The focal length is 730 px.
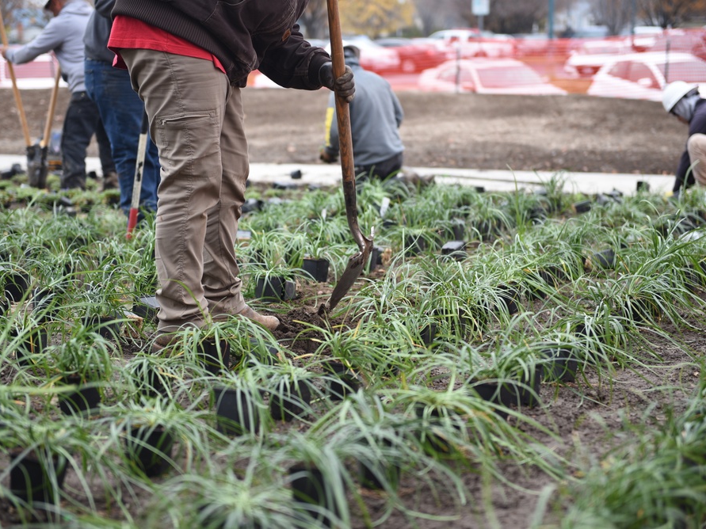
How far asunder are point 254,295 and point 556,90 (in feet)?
46.4

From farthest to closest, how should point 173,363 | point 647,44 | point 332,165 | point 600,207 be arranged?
point 647,44
point 332,165
point 600,207
point 173,363

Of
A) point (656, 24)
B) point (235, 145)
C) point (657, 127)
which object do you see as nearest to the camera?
point (235, 145)

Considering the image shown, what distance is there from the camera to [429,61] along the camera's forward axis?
19898 millimetres

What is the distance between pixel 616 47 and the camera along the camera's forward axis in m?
17.6

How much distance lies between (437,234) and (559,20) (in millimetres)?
55297

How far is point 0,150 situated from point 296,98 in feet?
22.7

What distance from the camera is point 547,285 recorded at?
3.63 m

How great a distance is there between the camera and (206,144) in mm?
2895

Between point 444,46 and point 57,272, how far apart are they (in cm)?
2097

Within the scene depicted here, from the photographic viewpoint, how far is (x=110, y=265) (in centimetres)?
372

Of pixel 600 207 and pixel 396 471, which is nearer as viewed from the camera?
pixel 396 471

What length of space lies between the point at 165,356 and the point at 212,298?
46 centimetres

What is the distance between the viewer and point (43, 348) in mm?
2942

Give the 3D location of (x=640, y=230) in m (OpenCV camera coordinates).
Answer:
(1.78, -0.21, 4.55)

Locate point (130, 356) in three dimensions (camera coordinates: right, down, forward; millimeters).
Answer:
(-963, 399, 3129)

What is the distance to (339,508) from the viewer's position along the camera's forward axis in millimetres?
1852

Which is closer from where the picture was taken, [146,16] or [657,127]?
[146,16]

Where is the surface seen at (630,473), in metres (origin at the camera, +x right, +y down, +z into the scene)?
(0.70, 0.53, 1.85)

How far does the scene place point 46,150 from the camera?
24.0 ft

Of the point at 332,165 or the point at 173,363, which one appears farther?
the point at 332,165

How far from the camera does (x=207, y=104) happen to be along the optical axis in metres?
2.87

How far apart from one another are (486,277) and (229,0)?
173 cm
